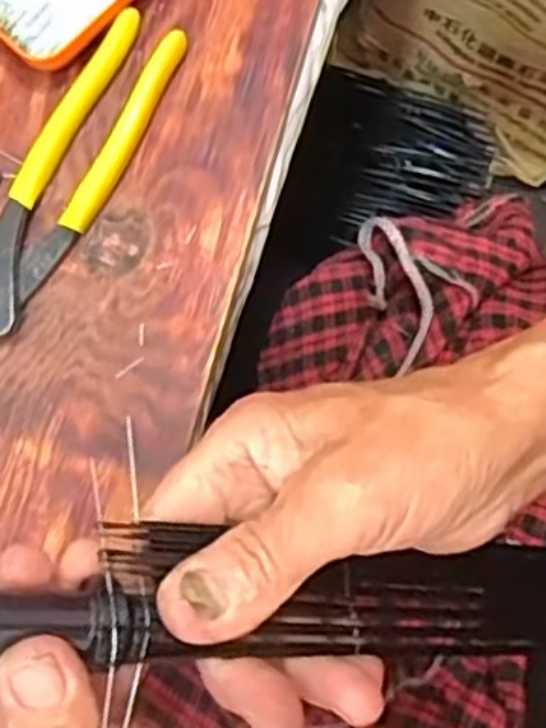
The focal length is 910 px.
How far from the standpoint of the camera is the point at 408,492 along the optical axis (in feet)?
0.82

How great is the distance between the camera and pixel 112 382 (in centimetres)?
39.7

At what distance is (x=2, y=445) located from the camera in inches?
15.56

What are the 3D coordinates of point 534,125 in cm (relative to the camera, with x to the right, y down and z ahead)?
(32.3, -29.6, 113.2)

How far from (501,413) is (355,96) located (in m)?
0.91

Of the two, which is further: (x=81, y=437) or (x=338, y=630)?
(x=81, y=437)

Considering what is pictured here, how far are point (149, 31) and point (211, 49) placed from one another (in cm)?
3.2

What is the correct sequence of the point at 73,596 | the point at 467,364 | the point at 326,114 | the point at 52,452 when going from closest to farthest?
the point at 73,596 < the point at 467,364 < the point at 52,452 < the point at 326,114

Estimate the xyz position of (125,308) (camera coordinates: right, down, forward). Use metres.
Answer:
(-0.066, -0.025, 0.403)

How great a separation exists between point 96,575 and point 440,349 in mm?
346

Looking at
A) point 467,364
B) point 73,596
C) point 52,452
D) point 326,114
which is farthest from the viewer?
point 326,114

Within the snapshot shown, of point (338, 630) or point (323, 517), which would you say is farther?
point (338, 630)

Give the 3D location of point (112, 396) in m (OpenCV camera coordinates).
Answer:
(-0.070, 0.014, 0.396)

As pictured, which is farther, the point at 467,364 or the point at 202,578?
the point at 467,364

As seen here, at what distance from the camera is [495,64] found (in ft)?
3.50

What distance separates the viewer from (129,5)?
1.392 feet

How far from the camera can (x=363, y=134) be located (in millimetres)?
1064

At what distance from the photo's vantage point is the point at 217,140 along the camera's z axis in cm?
41.7

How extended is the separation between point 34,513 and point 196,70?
0.22 metres

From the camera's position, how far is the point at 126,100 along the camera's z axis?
421 mm

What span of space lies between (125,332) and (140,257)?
1.40 inches

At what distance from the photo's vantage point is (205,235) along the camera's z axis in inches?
16.00

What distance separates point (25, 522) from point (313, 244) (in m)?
0.73
